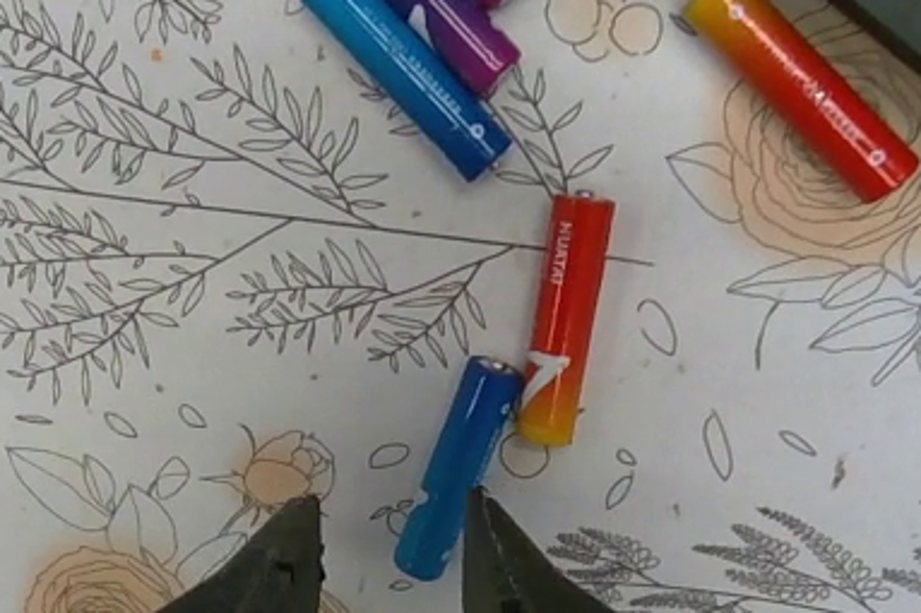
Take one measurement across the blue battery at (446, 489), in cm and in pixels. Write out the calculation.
Actual size ≈ 4.4 cm
Edges: (410, 576), (500, 364)
Apparent size = √((500 − 410)² + (576 − 364)²) = 230 px
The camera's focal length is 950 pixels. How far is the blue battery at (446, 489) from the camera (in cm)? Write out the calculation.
Distance from the camera = focal length × actual size ÷ apparent size = 950 × 4.4 ÷ 230 = 18.2 cm
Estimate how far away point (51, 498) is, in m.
0.196
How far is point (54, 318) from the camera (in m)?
0.184
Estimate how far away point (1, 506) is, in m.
0.199
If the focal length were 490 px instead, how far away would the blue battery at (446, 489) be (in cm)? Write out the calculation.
Distance from the camera = focal length × actual size ÷ apparent size = 490 × 4.4 ÷ 230 = 9.4 cm
